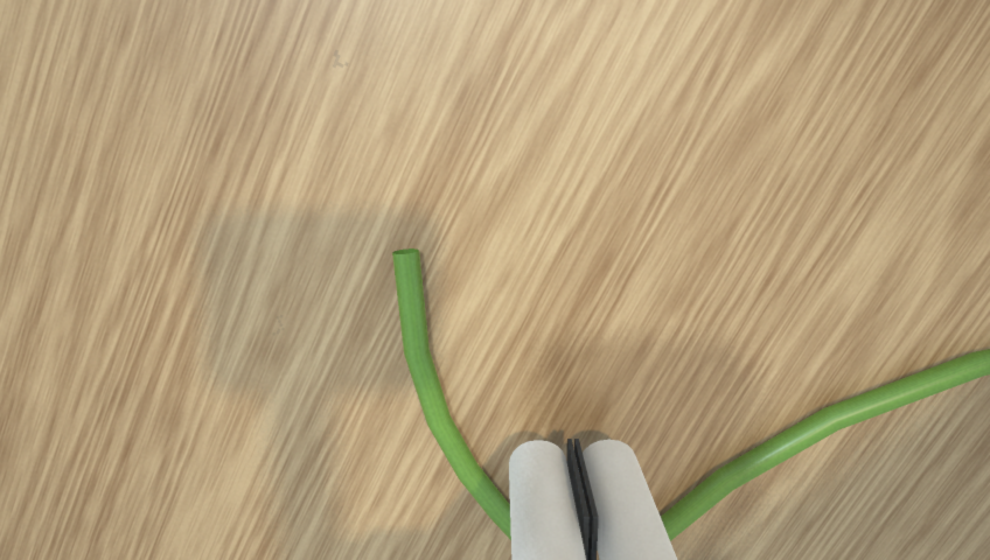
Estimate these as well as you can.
Prompt: Am I, at my fingertips, closer than 20 centimeters to the spot at x=103, y=86? Answer yes or no.
Response: yes

Prompt: Would the tool's pointing direction hit within 2 centimeters of the spot at x=732, y=411? Answer yes or no.
Response: no

Prompt: Is the target, the spot at x=987, y=188, left or right of where the fingers are? Use a full sentence.
Response: In the photo, the spot at x=987, y=188 is found to the right of the gripper.

Prompt: tcp to the spot at x=732, y=411 along the approach axis, how far
Use a full sentence.
Response: Projected onto the approach axis, the distance from the fingertips to the spot at x=732, y=411 comes to 1.0 centimeters.

